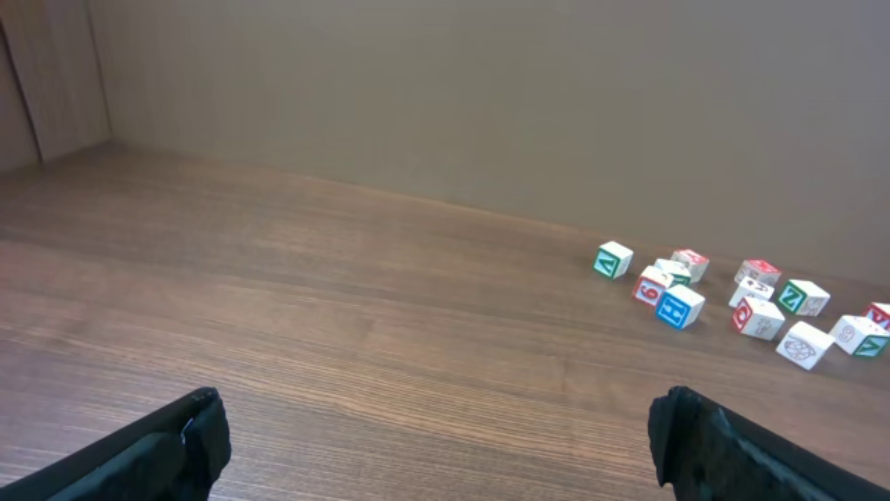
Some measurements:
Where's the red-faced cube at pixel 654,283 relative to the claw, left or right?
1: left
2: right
2
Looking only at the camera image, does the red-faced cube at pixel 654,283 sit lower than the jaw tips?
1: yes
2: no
2
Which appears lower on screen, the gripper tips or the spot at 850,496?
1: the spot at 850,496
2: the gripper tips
1
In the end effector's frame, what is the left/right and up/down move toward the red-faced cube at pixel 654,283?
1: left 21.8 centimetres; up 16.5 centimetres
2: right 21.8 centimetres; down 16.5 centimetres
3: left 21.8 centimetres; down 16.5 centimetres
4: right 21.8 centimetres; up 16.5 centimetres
2
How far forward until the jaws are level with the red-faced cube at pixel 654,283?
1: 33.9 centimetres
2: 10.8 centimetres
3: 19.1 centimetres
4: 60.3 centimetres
1
